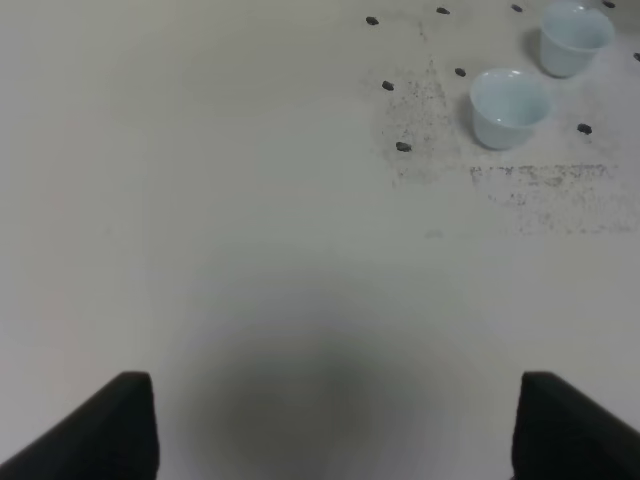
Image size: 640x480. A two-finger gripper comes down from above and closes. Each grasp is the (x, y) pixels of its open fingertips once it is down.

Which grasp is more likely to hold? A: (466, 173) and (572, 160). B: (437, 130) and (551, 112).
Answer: B

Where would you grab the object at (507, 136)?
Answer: [[446, 109], [553, 147]]

